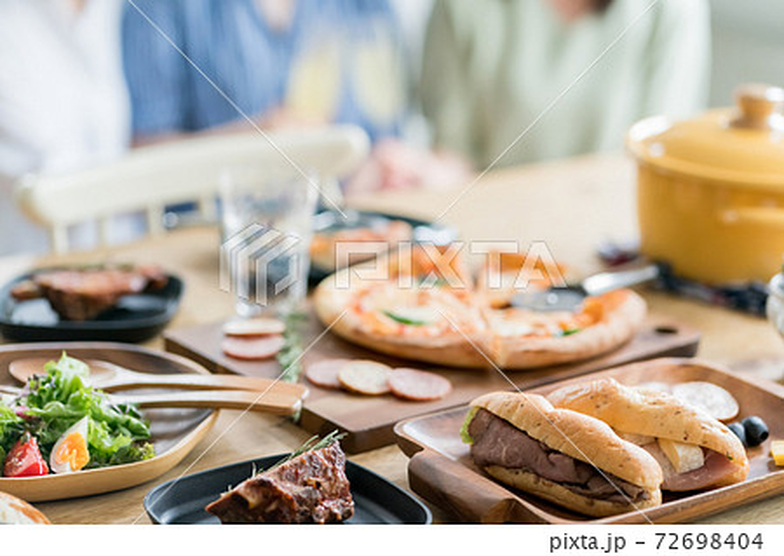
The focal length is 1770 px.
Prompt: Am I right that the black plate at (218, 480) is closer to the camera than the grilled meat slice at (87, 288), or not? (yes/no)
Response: yes

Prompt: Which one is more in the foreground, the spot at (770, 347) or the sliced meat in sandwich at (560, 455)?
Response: The sliced meat in sandwich at (560, 455) is in front.

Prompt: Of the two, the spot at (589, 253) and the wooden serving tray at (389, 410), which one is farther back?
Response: The spot at (589, 253), by depth.

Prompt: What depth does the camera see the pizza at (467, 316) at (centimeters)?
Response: It's about 143 centimetres away.

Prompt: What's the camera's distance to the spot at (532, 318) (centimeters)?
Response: It's roughly 145 centimetres from the lens.

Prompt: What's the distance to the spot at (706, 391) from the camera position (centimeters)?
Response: Roughly 129 centimetres from the viewpoint.

